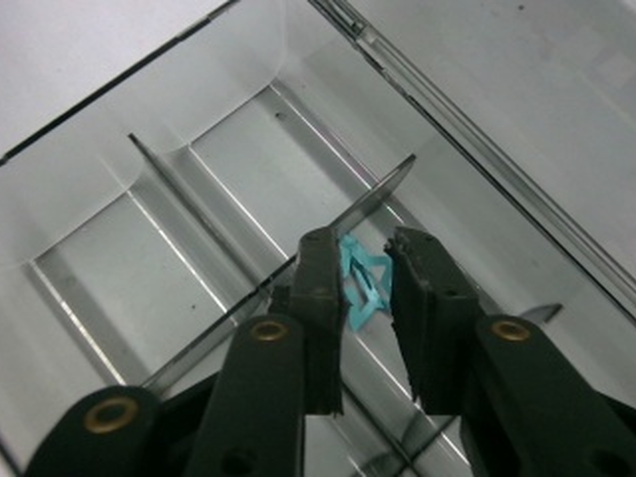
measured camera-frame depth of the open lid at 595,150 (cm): 15.6
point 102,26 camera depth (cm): 17.1
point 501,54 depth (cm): 16.6
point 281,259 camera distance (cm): 14.3
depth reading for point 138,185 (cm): 15.0
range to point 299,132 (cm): 15.4
